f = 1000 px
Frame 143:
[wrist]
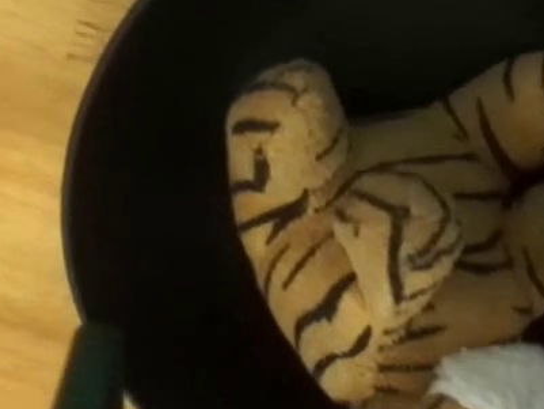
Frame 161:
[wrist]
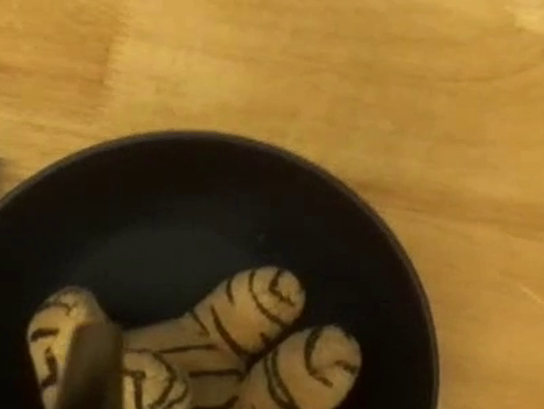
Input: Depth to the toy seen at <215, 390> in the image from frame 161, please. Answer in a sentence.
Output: The toy seen at <215, 390> in the image from frame 161 is at a depth of 0.328 metres.
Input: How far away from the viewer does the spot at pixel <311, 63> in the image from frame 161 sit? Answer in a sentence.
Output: From the lens, the spot at pixel <311, 63> in the image from frame 161 is about 0.370 metres away.
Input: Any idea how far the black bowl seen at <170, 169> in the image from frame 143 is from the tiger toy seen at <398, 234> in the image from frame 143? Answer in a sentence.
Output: Measured point to point, the black bowl seen at <170, 169> in the image from frame 143 and the tiger toy seen at <398, 234> in the image from frame 143 are 0.091 metres apart.
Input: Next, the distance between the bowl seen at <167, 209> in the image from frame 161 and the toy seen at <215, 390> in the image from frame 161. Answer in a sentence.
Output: The distance of the bowl seen at <167, 209> in the image from frame 161 from the toy seen at <215, 390> in the image from frame 161 is about 0.070 metres.
